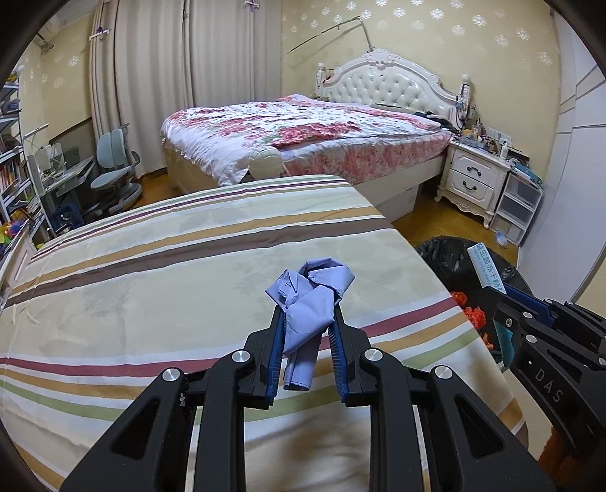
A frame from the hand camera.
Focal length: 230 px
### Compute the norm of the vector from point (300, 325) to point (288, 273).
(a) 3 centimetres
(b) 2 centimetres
(a)

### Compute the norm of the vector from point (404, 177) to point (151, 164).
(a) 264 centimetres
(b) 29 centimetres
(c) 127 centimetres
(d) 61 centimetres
(a)

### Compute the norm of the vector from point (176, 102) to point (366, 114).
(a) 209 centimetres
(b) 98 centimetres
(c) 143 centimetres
(a)

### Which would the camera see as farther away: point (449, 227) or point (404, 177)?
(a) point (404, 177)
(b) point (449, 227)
(b)

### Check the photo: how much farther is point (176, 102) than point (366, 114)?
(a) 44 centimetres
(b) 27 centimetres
(a)

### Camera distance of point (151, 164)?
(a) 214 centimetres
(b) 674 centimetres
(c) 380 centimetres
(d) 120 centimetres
(a)

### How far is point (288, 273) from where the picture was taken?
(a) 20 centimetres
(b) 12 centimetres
(b)

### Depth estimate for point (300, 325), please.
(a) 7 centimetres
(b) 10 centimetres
(b)

